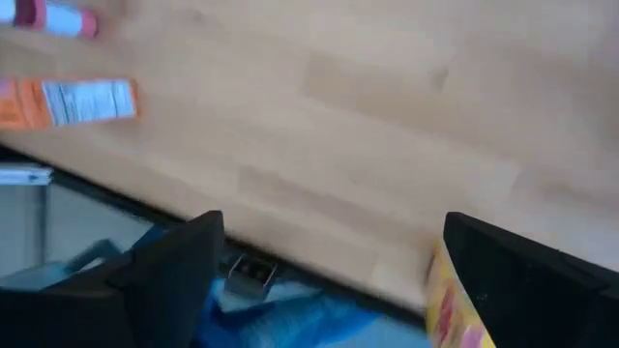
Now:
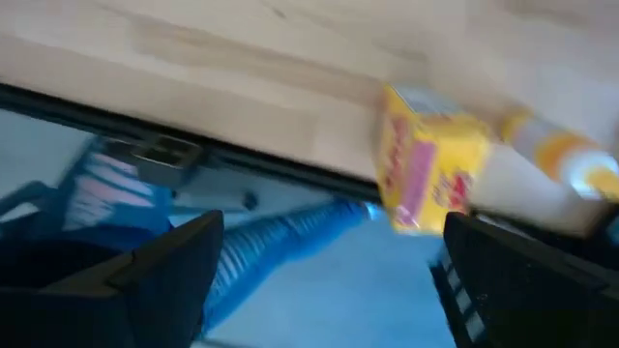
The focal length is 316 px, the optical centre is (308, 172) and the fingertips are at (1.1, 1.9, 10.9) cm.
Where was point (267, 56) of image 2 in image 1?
[339, 204]
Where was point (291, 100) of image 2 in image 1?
[355, 238]
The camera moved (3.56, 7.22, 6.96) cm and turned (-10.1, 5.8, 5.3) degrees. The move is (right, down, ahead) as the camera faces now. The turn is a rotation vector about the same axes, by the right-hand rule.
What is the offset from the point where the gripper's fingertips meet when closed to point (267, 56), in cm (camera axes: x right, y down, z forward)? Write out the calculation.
Match in image 1: (339, 204)
Lens distortion: small
Without the rotation = (339, 204) rotated by (10.1, -5.8, -5.3) degrees = (307, 147)
Shift in y = 147 - 56 = 91 px
Pixels from centre = 147 - 172 = -25 px
Depth = (focal length * move down - pixels from centre * move ahead) / shift = (316 * 7.22 - (-25) * 6.96) / 91 = (2281.52 - (-174)) / 91 = 2455.52 / 91 = 27.0 cm
Right of the camera = (x - centre x) * depth / focal length = (267 - 308) * 27.0 / 316 = -3.5 cm
Down from the camera = (y - centre y) * depth / focal length = (56 - 172) * 27.0 / 316 = -9.9 cm
From the fingertips = (right, down, depth) - fingertips = (-3.5, -9.9, 27.0) - (1.1, 1.9, 10.9) = (-4.6, -11.8, 16.1) cm
Between the fingers? no
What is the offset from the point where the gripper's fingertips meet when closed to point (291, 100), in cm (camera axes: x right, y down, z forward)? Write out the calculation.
Match in image 1: (355, 238)
Lens distortion: small
Without the rotation = (355, 238) rotated by (10.1, -5.8, -5.3) degrees = (325, 178)
Shift in y = 178 - 100 = 78 px
Pixels from centre = 178 - 172 = 6 px
Depth = (focal length * move down - pixels from centre * move ahead) / shift = (316 * 7.22 - 6 * 6.96) / 78 = (2281.52 - 41.76) / 78 = 2239.76 / 78 = 28.7 cm
Right of the camera = (x - centre x) * depth / focal length = (291 - 308) * 28.7 / 316 = -1.5 cm
Down from the camera = (y - centre y) * depth / focal length = (100 - 172) * 28.7 / 316 = -6.5 cm
From the fingertips = (right, down, depth) - fingertips = (-1.5, -6.5, 28.7) - (1.1, 1.9, 10.9) = (-2.6, -8.4, 17.8) cm
Between the fingers? no
